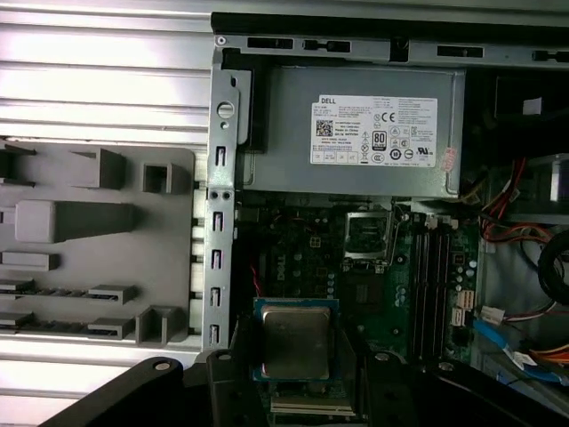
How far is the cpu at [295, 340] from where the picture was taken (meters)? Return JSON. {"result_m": 0.153}
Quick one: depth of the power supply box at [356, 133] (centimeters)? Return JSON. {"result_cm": 21.7}
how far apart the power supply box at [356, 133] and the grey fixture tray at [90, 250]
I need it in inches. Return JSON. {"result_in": 12.1}
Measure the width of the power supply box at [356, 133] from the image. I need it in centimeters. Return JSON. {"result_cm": 7.8}
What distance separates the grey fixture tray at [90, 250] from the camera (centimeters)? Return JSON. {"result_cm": 37.5}
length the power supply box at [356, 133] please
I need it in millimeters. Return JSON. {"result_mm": 121}
